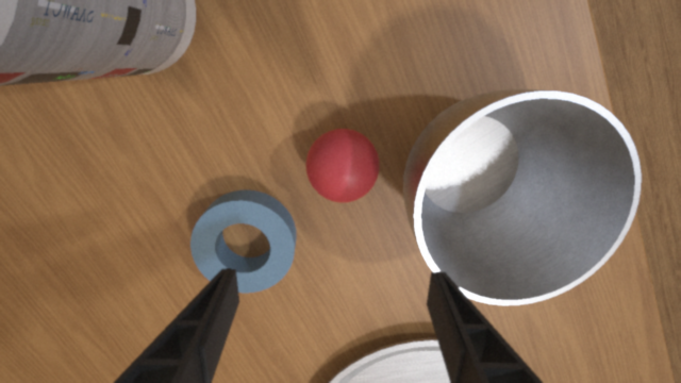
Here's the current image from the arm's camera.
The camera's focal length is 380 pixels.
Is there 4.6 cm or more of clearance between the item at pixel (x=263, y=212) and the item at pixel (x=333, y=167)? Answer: No
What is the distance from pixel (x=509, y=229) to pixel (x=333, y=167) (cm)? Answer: Around 11.2 cm
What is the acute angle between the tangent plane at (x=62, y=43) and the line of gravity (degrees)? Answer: Around 0 deg
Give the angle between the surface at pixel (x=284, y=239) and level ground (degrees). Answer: Around 0 deg
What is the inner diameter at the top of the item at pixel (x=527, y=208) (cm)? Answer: Around 9.2 cm
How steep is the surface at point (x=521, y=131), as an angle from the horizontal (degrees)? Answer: Around 60 deg
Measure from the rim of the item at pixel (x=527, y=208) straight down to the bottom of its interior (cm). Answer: Around 6.9 cm
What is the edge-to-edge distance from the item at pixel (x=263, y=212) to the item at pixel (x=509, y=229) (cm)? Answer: Around 6.7 cm
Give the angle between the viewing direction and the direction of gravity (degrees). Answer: Around 19 deg
